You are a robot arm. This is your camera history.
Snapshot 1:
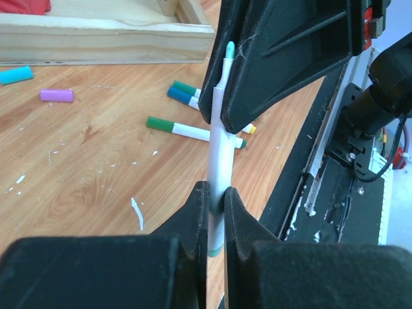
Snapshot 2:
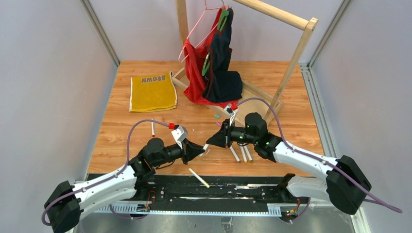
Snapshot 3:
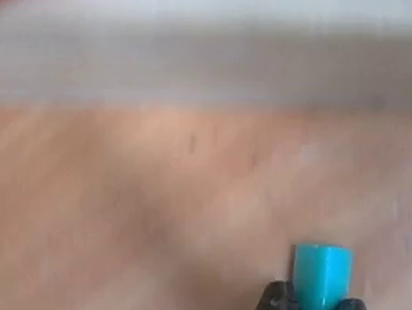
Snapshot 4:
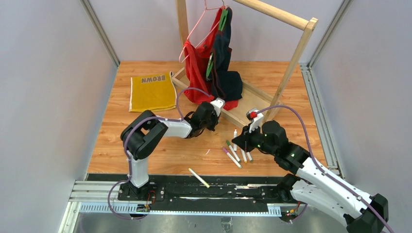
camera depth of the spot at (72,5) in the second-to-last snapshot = 11 centimeters
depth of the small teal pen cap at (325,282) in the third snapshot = 14 centimeters
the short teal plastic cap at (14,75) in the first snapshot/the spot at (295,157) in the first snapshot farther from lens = the spot at (295,157) in the first snapshot
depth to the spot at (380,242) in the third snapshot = 15 centimeters
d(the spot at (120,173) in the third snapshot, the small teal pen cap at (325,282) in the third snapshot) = 5 centimeters
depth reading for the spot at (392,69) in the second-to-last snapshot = 12 centimeters
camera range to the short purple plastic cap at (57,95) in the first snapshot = 30 centimeters
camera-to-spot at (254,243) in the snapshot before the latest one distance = 15 centimeters
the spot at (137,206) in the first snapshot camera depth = 27 centimeters
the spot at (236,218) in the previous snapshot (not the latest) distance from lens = 15 centimeters
